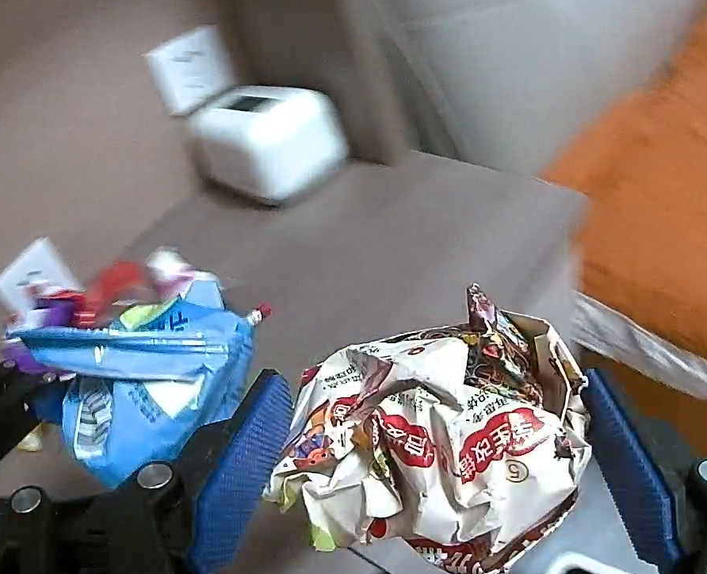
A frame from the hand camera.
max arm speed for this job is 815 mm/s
quick q: the spot at pixel (46, 230) farther from cam than the spot at pixel (611, 9)?
Answer: nope
How far is the spot at pixel (181, 342) from me, looking through this camera (m)? A rough figure will do.
Answer: About 0.16 m.
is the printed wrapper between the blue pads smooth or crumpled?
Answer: it's crumpled up, with lots of creases.
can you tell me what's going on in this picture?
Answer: a gripper with blue pads is around a crumpled, mostly white printed wrapper with red labels. to the left there's a shiny blue packet and some colourful bits, with a white boxy device further back on a grey-brown surface. orange fabric shows on the right, and the background is a bit blurry.
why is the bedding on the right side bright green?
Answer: it's orange, not green
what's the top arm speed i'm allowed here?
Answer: 815 mm/s
Given the spot at pixel (628, 216) and the blue snack bag seen at (151, 377), return the one closer to the camera.
Answer: Looks like the blue snack bag seen at (151, 377).
